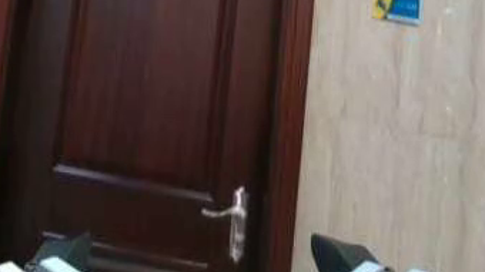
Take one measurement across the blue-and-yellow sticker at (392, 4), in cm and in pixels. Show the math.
Actual size ≈ 11.7 cm
Opposite edges: (374, 2), (419, 9)
Apparent size = √((419 − 374)² + (9 − 2)²) = 46 px
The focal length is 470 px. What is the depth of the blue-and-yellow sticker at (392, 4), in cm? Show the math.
Distance from the camera = focal length × actual size / apparent size = 470 × 11.7 / 46 = 119.5 cm
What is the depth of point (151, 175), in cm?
125.0
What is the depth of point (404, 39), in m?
1.182
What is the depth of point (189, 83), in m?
1.269
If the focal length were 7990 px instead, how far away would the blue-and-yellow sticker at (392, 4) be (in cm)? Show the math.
Distance from the camera = focal length × actual size / apparent size = 7990 × 11.7 / 46 = 2032.2 cm
